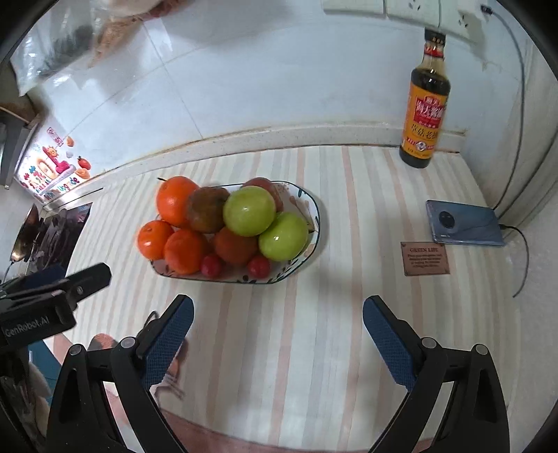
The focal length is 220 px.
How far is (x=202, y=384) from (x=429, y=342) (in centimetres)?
27.0

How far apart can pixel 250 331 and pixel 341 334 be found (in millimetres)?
110

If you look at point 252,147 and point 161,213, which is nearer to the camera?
point 161,213

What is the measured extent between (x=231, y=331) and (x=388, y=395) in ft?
0.697

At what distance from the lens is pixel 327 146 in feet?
1.239

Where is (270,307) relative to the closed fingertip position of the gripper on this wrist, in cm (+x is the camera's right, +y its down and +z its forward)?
(-1.0, 5.2, 12.9)

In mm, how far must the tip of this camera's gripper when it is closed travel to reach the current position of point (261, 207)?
107

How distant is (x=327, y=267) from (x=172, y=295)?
0.761 ft

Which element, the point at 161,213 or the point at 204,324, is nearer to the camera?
the point at 204,324

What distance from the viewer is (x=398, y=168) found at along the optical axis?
0.323m

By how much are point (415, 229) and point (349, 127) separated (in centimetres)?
21.4

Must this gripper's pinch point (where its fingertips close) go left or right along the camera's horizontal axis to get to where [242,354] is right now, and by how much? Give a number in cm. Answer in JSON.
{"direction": "left", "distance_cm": 4.5}

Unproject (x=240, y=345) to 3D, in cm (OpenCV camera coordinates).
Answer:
(-4.7, 13.6, 24.1)

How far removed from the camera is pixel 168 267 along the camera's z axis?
0.986 feet

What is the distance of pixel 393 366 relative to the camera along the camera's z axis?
0.240ft

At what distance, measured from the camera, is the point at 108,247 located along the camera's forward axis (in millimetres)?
380

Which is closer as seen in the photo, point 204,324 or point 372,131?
point 204,324

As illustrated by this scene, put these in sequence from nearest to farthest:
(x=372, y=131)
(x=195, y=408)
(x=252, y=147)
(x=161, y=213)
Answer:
(x=195, y=408), (x=161, y=213), (x=372, y=131), (x=252, y=147)

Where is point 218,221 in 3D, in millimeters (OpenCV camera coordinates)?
(-73, -19, 257)

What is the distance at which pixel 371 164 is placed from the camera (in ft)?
1.106

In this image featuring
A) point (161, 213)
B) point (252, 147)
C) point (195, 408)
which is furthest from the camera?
point (252, 147)

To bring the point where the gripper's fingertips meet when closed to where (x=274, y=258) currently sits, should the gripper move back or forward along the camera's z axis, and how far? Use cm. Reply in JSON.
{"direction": "forward", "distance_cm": 12.0}

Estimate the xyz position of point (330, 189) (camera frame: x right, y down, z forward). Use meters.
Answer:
(0.082, -0.073, 0.327)

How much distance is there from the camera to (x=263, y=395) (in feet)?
0.673

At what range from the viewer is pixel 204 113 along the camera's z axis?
34.6 centimetres

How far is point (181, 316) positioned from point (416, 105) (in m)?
0.368

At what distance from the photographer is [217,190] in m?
0.258
